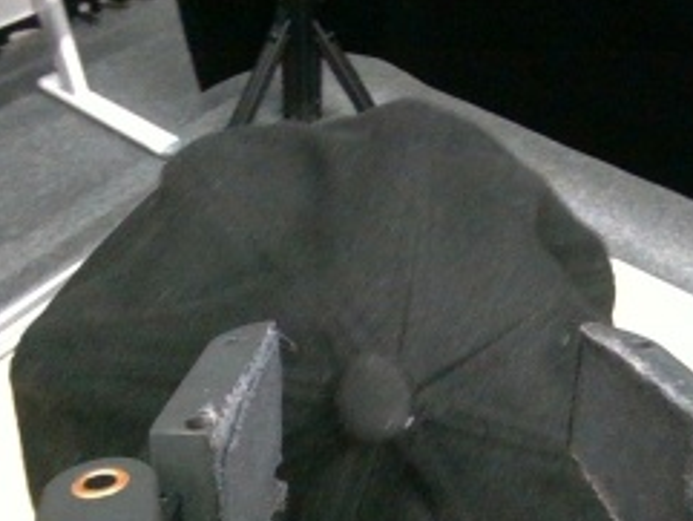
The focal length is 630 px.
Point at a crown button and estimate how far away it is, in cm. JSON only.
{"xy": [375, 398], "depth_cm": 13.6}
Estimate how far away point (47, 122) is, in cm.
171.4
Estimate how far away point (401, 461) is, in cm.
14.3
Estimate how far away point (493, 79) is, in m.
1.583
